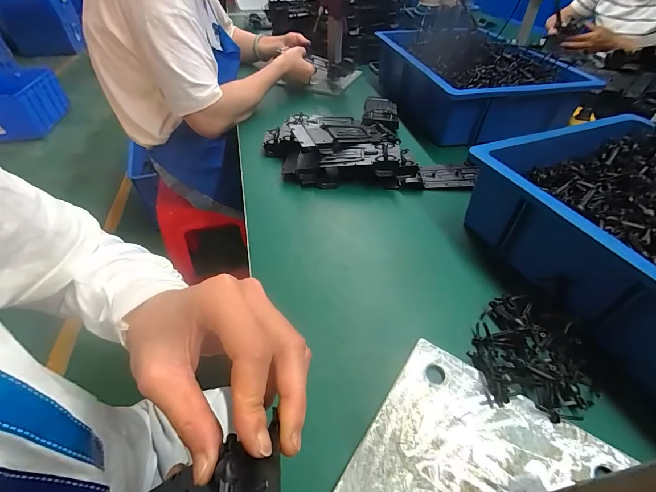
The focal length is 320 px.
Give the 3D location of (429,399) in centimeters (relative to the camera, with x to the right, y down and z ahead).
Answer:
(9.2, 13.9, 28.8)

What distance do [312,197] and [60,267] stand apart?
33.5cm

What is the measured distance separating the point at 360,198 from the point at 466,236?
0.171 meters

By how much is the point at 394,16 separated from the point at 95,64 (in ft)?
2.712

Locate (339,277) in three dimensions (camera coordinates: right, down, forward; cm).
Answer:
(1.4, 3.9, 39.3)

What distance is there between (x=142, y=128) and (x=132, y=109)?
42 mm

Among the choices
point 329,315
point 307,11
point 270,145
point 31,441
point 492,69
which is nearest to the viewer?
point 31,441

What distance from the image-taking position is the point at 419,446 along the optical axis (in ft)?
0.855

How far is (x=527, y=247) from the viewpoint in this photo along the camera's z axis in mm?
373

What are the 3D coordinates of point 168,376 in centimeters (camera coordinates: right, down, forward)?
(-8.6, 7.1, 17.2)

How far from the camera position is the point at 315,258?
41.7 cm

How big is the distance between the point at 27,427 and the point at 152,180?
1420 mm

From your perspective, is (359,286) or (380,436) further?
(359,286)

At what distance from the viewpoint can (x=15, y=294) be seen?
260 mm

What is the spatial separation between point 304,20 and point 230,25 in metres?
0.239

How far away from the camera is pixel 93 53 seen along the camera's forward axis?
65.4cm

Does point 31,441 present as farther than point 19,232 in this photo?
No

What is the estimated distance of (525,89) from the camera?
0.571 metres

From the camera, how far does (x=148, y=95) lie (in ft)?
2.276

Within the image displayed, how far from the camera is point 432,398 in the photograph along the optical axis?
0.946 feet

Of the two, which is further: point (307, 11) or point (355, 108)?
point (307, 11)

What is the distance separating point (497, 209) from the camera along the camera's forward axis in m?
0.393

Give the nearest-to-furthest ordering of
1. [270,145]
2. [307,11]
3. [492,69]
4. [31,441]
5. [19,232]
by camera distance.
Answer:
1. [31,441]
2. [19,232]
3. [270,145]
4. [492,69]
5. [307,11]
